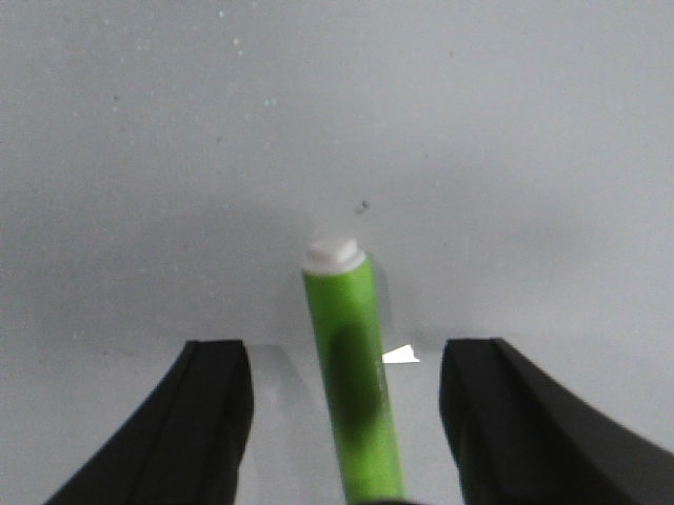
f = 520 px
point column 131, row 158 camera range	12 cm
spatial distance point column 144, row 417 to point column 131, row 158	6 cm
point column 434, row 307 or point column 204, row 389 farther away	Point column 434, row 307
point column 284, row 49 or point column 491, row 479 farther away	Point column 284, row 49
